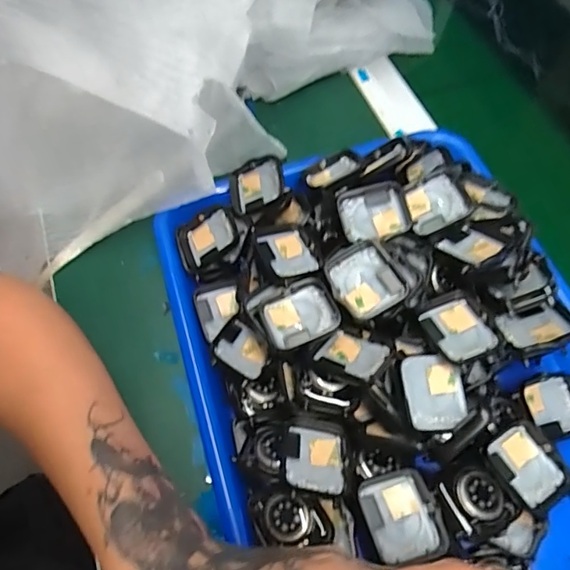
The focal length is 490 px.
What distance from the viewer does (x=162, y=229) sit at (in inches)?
13.71

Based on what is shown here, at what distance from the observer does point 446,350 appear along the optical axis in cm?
28.7

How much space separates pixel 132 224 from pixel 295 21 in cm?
18.5

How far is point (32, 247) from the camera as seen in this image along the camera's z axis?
398mm

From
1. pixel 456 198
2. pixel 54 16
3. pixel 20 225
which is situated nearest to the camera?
pixel 54 16

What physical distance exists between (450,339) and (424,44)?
0.30 m

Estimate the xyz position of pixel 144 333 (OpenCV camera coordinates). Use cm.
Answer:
(-10.3, 3.5, 35.0)

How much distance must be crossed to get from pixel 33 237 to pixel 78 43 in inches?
7.00

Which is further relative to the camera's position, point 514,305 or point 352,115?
point 352,115

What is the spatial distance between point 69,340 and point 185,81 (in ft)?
0.57

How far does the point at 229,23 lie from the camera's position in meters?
0.31

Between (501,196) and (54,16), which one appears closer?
(54,16)

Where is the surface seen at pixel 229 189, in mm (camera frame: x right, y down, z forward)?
(-43, -74, 369)

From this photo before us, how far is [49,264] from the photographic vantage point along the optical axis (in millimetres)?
362

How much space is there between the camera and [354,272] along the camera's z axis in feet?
0.97

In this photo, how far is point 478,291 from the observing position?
0.31 meters

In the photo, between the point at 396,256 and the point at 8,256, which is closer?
the point at 396,256

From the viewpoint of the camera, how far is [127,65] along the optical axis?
0.28 m

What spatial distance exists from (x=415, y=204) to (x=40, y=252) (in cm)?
30.7

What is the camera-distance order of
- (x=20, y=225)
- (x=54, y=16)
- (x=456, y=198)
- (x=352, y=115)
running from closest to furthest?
1. (x=54, y=16)
2. (x=456, y=198)
3. (x=20, y=225)
4. (x=352, y=115)

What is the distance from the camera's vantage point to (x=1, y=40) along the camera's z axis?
28.1cm

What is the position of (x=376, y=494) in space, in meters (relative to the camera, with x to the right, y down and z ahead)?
(0.048, 0.112, 0.273)

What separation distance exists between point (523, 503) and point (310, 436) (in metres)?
0.12
